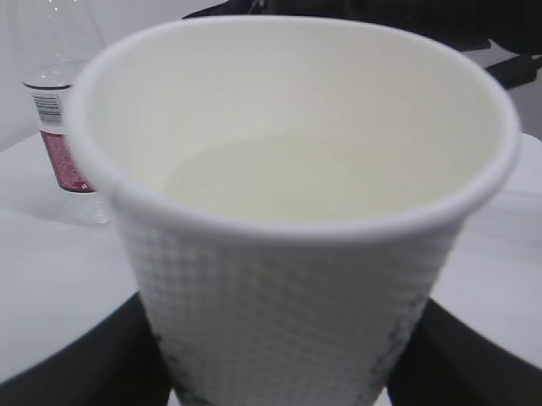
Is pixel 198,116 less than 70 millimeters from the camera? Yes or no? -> No.
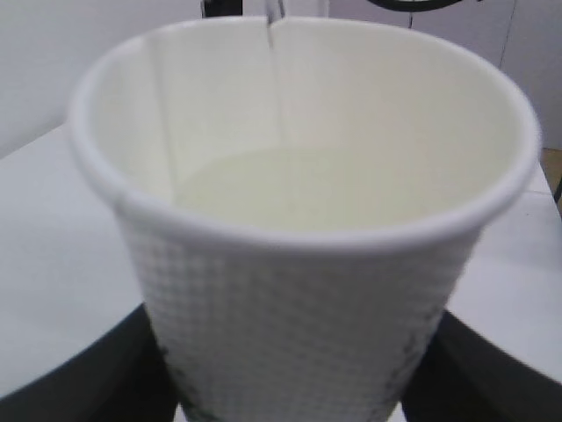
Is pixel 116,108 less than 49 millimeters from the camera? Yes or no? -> No.
